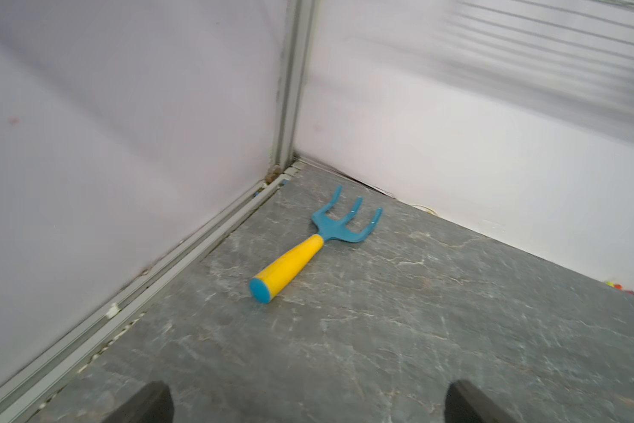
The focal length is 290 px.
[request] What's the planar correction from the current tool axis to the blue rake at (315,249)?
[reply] Right 1.4 cm; down 7.3 cm
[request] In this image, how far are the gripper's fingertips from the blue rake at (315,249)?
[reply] Approximately 22.7 cm
